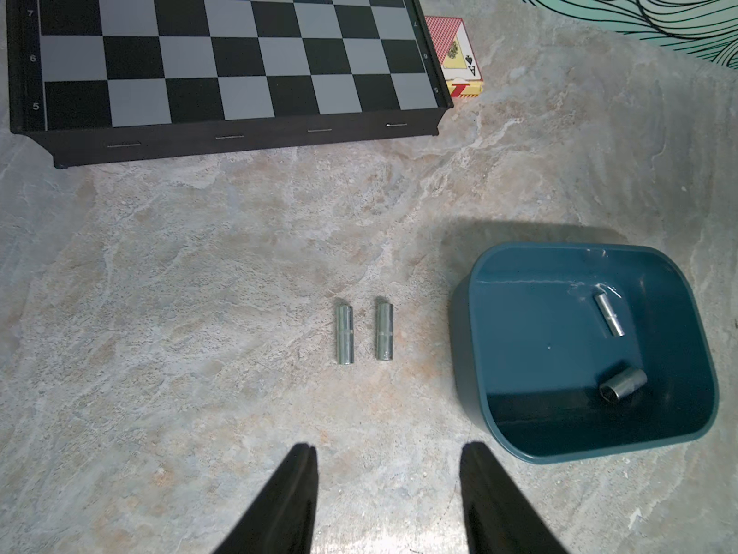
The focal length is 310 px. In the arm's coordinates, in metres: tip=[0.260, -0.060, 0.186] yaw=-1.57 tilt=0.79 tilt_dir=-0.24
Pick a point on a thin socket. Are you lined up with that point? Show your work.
Thin socket: pixel (602, 298)
Spot straight below the gripper: (341, 408)
Error right in the picture ≈ 0.277 m
Error up in the picture ≈ 0.100 m
Picture right, in the arm's axes = (cos(yaw), sin(yaw)) = (cos(-1.57), sin(-1.57)) = (0.001, -1.000)
Picture up, in the arm's axes = (-sin(yaw), cos(yaw)) = (1.000, 0.001)
Move = error right × picture right + error up × picture up = 0.277 × (0.001, -1.000) + 0.100 × (1.000, 0.001) = (0.100, -0.277) m
Goal = tip + move = (0.260, -0.060) + (0.100, -0.277) = (0.360, -0.337) m
Length of the move = √(0.100² + (-0.277)²) = 0.294 m
Lined up (within 0.02 m)? 0.294 ≥ 0.02, so no
